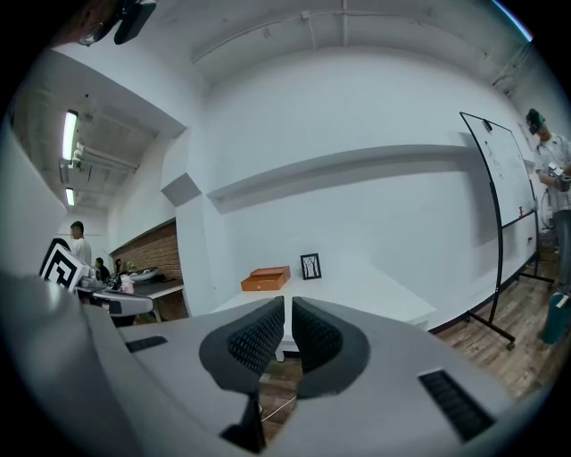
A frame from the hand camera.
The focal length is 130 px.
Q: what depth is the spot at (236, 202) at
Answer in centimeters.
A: 120.2 centimeters
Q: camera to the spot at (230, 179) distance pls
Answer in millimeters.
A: 1027 millimeters
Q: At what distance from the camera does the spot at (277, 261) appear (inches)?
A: 42.6 inches
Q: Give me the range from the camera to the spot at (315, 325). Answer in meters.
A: 0.073 meters
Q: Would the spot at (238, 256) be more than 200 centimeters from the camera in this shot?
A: nope
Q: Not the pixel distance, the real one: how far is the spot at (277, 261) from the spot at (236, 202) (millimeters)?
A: 657 millimeters
